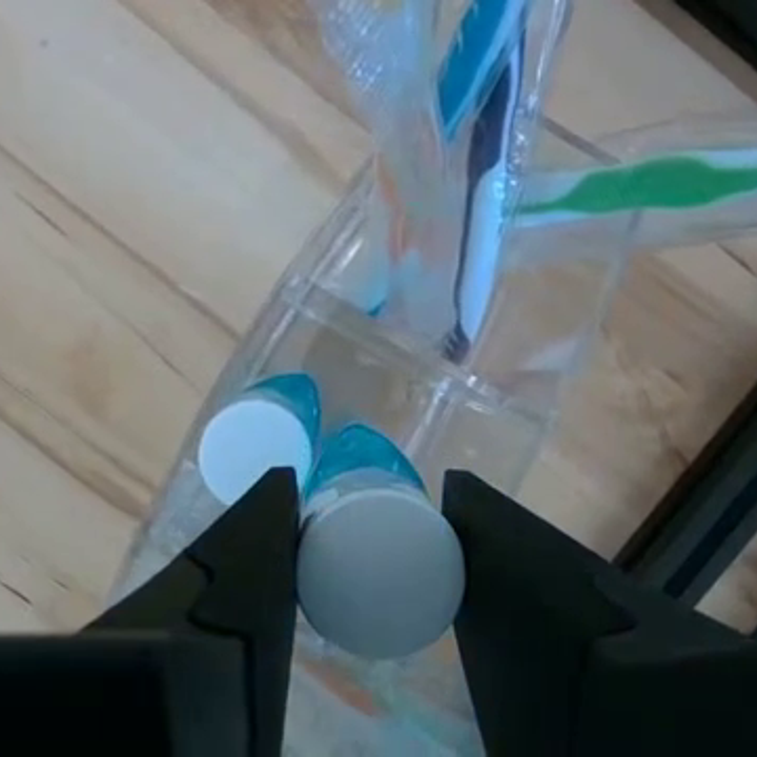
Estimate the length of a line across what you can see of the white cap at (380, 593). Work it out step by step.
Real size: about 2.1 cm
Opposite edges: (380, 488), (380, 657)
Apparent size = 657 - 488 = 169 px
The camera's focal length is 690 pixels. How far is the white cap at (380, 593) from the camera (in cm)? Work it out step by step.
Distance from the camera = focal length * real size / apparent size = 690 * 2.1 / 169 = 8.6 cm
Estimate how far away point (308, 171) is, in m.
0.225
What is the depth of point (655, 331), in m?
0.229
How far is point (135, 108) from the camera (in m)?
0.224
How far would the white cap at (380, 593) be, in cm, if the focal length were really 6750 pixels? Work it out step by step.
Distance from the camera = focal length * real size / apparent size = 6750 * 2.1 / 169 = 83.9 cm
